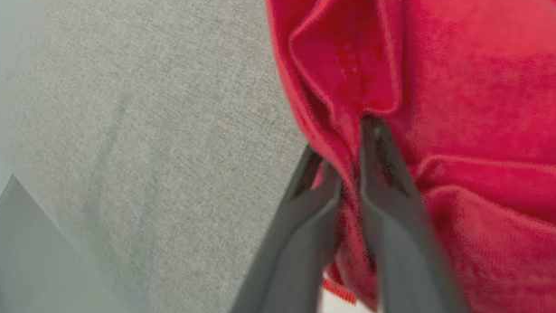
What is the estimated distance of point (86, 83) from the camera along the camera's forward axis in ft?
1.03

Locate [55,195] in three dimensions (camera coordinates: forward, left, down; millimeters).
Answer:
(320, 146, 25)

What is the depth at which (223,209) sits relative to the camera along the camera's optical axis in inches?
8.59

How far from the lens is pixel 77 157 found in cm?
30.7

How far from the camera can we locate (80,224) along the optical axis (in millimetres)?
296

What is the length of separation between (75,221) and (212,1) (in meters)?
0.16

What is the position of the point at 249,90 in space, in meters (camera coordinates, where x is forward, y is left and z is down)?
(0.219, 0.013, -0.032)

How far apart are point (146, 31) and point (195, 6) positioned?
43mm

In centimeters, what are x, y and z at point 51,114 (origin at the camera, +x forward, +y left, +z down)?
(33.7, 16.0, -3.1)

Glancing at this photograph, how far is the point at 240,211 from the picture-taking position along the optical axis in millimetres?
211

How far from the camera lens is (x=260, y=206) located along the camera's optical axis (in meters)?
0.20

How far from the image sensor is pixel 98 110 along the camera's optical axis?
29.9 centimetres

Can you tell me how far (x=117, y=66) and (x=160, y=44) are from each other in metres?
0.04

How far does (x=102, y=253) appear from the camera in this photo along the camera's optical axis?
0.916ft

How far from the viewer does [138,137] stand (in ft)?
0.88

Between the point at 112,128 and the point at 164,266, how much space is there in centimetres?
9.6
